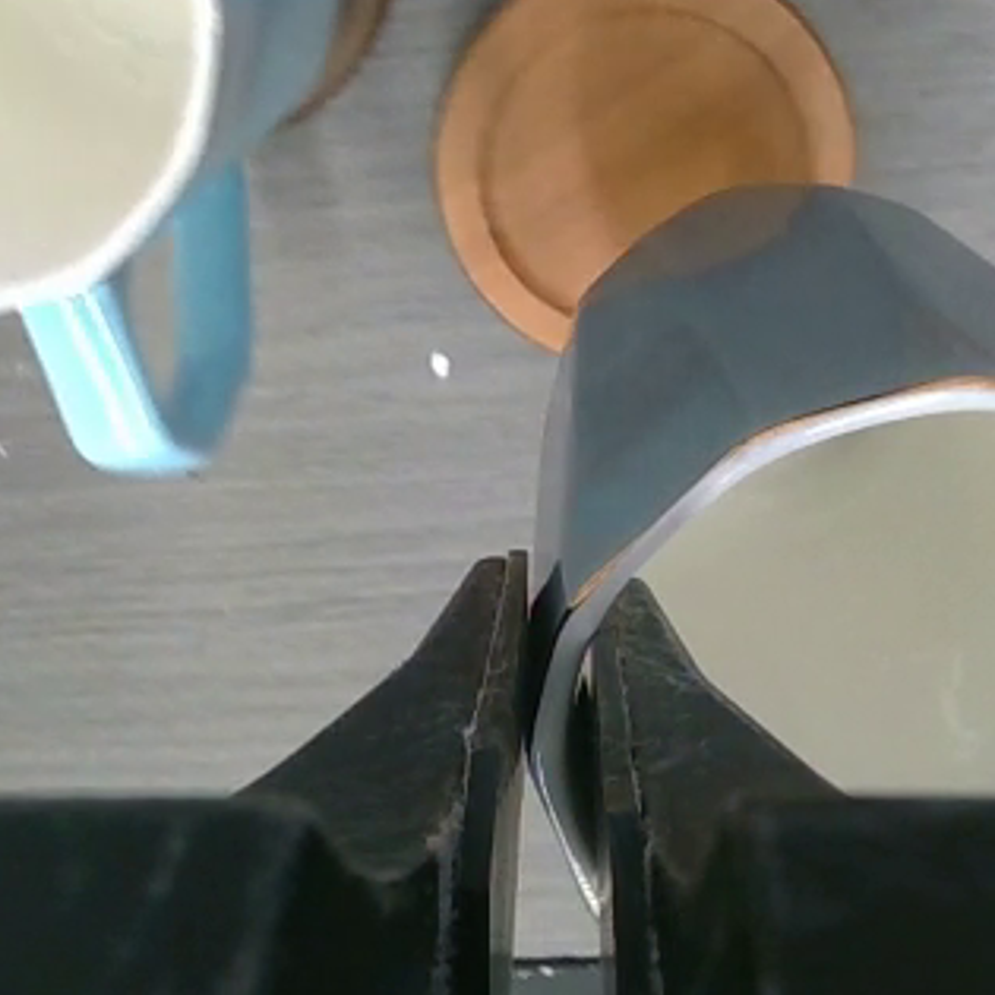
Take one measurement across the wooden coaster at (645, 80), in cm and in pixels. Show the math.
Actual size ~ 8.5 cm
Edges: (445, 223), (801, 18)
Apparent size = sqrt((801 - 445)**2 + (223 - 18)**2) = 411 px
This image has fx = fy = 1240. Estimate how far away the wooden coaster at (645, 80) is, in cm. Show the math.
Depth = focal length * actual size / apparent size = 1240 * 8.5 / 411 = 25.6 cm
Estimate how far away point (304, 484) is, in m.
0.305
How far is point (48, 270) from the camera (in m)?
0.161
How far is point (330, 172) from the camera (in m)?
0.272
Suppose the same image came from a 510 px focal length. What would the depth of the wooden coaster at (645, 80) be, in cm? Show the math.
Depth = focal length * actual size / apparent size = 510 * 8.5 / 411 = 10.5 cm
